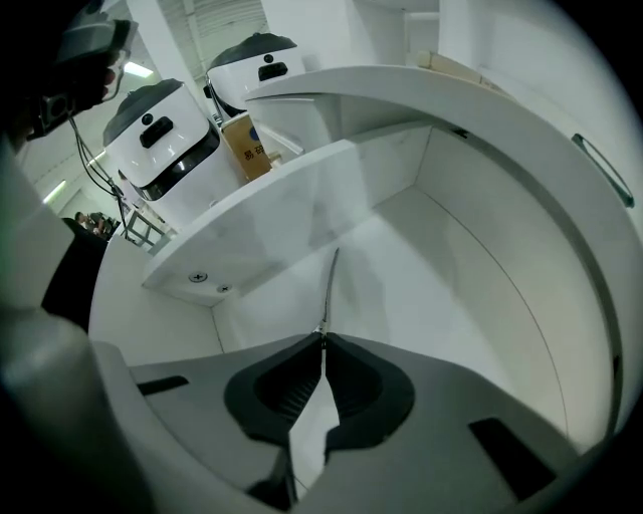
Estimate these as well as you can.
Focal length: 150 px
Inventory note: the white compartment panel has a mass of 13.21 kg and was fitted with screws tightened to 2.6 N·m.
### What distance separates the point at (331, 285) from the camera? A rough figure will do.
roughly 0.13m

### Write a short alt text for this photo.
A wide-angle view past a gripper into a white open compartment, with white robot-like machines with dark tops in the background.

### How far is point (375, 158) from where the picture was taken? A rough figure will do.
roughly 0.11m

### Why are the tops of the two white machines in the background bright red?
They aren't red; the tops of the white machines are dark grey or black.

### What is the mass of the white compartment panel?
13.21 kg

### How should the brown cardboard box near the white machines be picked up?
Grip it gently on two opposite sides so the cardboard isn't crushed, and lift it clear of the machines beside it.

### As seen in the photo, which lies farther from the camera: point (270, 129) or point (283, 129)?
point (270, 129)

